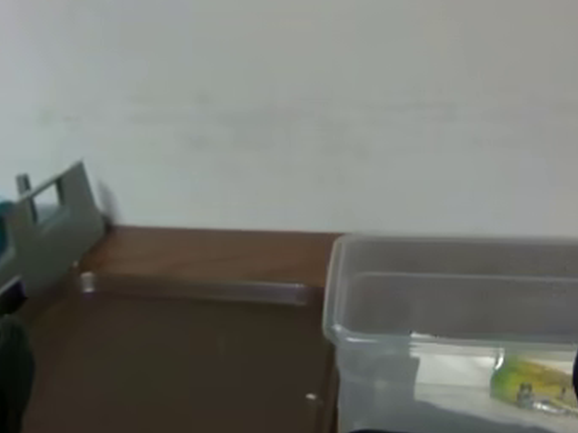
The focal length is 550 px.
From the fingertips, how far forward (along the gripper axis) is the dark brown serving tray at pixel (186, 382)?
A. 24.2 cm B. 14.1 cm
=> A
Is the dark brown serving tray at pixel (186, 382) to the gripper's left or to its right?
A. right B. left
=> B
